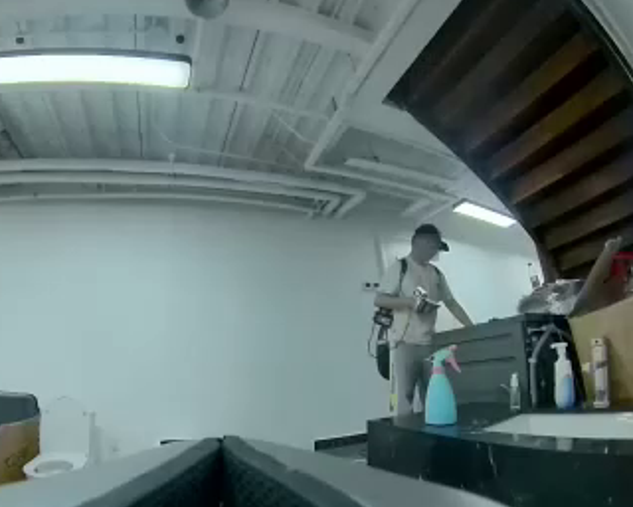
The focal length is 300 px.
Give me the range from the camera to the spray bottle at (440, 389). (in metres)
=> 0.75 metres
Which would the camera see as farther away: pixel (212, 117) or pixel (299, 284)?
=> pixel (299, 284)
